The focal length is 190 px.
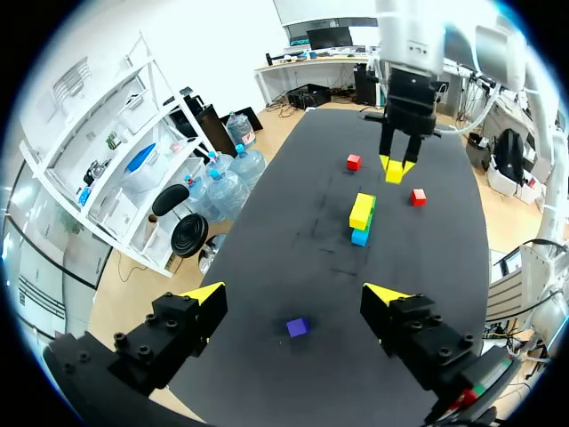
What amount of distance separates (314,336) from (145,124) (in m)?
1.477

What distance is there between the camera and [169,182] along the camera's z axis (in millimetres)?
1367

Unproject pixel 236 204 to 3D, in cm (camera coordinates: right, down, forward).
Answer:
(-39.0, -9.3, 126.2)

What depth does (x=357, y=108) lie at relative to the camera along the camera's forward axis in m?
2.012

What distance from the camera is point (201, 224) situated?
1068 millimetres

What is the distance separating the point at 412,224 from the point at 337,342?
0.981 feet

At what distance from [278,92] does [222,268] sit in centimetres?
319.7

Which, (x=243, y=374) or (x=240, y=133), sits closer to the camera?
(x=243, y=374)

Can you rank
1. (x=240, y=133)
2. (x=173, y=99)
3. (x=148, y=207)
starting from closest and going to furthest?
(x=148, y=207)
(x=173, y=99)
(x=240, y=133)

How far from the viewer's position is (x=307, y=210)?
46.0 centimetres

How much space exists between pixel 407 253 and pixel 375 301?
0.317 metres

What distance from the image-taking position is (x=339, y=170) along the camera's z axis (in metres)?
0.509

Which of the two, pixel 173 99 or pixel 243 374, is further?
pixel 173 99

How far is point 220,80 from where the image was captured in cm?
171.3

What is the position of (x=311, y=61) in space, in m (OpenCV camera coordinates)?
(0.234, -1.953, 1.741)

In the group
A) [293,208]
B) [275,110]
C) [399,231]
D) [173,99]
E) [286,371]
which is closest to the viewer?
[286,371]

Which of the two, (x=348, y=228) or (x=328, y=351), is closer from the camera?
(x=328, y=351)

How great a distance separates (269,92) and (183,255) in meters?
2.747

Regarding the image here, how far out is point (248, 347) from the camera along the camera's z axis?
30.9cm

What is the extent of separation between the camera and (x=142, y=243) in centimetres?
114.5

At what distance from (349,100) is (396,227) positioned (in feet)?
8.351

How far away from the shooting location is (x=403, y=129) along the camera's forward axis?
191 mm

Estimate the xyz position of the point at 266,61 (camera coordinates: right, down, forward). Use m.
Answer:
(-0.410, -2.390, 2.119)
